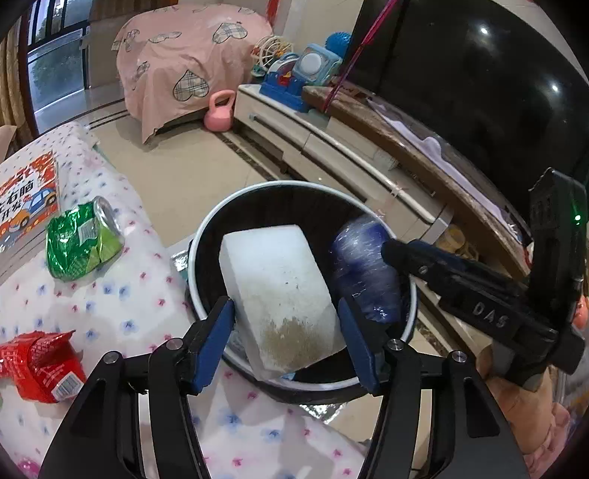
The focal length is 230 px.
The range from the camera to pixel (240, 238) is 132 mm.
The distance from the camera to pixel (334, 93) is 742 mm.
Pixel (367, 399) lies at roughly 527 mm from the camera.
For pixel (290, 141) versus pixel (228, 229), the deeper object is pixel (290, 141).
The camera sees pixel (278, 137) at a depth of 1020 mm.
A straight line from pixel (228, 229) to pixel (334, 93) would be 783 mm long.
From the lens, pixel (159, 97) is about 879 mm away.
